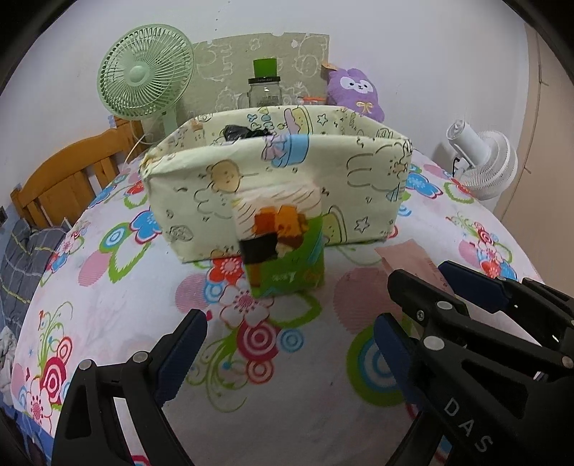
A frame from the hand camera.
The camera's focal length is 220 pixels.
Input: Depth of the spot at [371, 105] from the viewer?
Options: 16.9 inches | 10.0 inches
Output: 16.9 inches
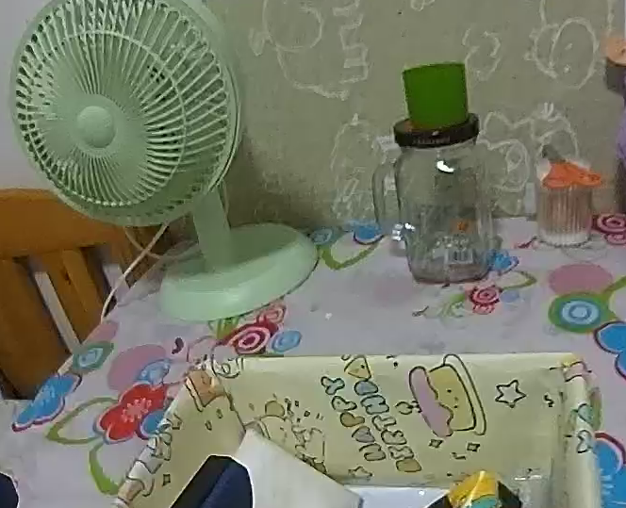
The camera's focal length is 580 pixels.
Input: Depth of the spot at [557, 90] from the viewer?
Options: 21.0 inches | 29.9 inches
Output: 21.0 inches
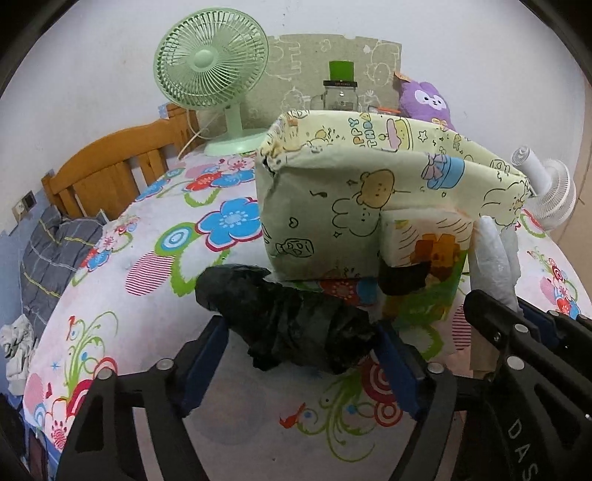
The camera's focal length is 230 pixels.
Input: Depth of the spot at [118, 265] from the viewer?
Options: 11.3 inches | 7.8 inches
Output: 7.8 inches
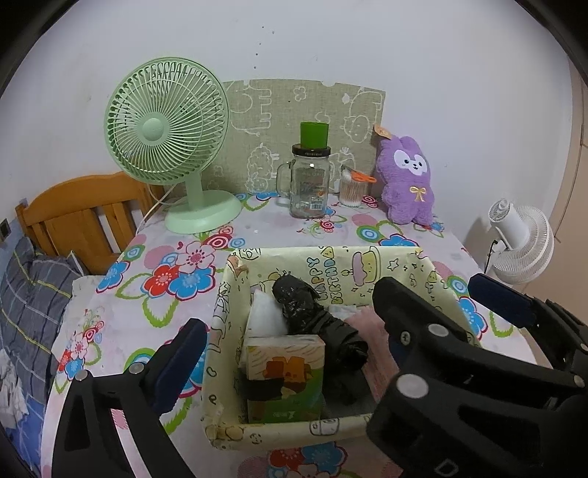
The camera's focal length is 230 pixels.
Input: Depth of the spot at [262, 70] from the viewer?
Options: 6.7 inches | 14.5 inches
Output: 14.5 inches
